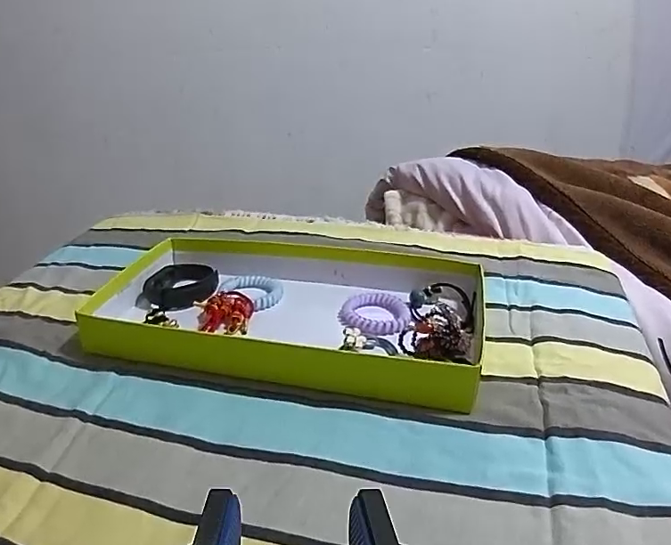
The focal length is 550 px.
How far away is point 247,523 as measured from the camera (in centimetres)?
23.8

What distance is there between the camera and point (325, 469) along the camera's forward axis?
0.27 metres

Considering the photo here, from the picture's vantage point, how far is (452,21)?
1443 mm

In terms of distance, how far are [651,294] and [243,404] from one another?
1.520 ft

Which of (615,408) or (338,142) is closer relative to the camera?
(615,408)

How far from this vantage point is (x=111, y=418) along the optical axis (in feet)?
1.00

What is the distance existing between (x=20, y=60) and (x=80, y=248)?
0.94m

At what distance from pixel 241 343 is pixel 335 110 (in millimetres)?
1240

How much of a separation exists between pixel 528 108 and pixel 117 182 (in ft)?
4.08

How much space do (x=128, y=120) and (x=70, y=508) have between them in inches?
49.41

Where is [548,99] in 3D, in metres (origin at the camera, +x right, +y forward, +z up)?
(0.689, 1.630, 0.582)

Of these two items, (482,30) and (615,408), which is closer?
(615,408)

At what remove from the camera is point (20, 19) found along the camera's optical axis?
1109 millimetres

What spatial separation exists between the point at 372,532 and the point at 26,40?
4.766 ft

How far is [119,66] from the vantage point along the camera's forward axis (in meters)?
1.25

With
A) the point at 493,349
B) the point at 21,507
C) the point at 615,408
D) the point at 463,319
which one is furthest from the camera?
the point at 463,319

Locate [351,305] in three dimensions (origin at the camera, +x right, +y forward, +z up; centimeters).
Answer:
(1.2, 41.8, -2.5)

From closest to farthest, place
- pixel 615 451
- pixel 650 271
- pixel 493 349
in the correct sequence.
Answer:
pixel 615 451 → pixel 493 349 → pixel 650 271

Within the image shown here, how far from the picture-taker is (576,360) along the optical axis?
0.36 m

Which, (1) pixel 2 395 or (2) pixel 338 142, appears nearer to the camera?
(1) pixel 2 395

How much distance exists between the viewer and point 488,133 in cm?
162.2

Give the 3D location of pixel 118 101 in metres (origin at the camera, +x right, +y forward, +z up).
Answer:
(-0.539, 1.283, 0.456)

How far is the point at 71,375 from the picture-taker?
1.131 ft
